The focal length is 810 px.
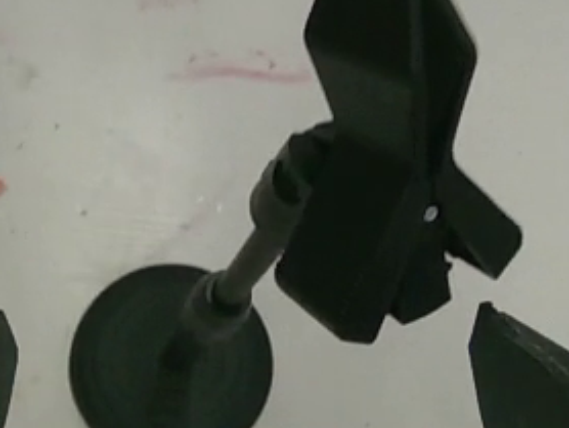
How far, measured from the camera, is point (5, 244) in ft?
1.442

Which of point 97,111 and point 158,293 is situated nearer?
point 158,293

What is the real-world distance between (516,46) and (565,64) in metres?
0.040

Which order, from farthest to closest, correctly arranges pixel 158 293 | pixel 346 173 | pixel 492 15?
pixel 492 15
pixel 158 293
pixel 346 173

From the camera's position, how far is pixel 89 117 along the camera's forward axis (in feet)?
1.571

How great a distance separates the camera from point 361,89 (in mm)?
161

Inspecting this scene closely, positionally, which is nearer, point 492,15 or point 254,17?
point 254,17

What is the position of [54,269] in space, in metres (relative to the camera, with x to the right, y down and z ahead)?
(-0.127, 0.031, 0.442)

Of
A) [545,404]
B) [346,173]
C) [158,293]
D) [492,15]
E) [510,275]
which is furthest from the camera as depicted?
[492,15]

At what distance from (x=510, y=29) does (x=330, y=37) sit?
18.43 inches

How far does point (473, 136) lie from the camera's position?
548 millimetres

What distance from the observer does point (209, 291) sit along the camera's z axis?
304mm

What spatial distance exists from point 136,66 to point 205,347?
0.606 ft

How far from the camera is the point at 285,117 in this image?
514 mm

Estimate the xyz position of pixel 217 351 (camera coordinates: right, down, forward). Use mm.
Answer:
(-36, 74, 433)

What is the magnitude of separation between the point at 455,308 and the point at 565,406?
0.404 metres

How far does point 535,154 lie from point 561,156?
0.021m

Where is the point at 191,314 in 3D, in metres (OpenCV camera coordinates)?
(-0.037, 0.040, 0.321)

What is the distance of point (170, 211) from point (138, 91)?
0.081 meters

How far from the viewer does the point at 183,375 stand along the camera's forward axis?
1.386 ft

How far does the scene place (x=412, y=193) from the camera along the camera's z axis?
0.530 feet

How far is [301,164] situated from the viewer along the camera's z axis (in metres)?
0.193

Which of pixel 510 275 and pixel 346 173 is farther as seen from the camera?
pixel 510 275
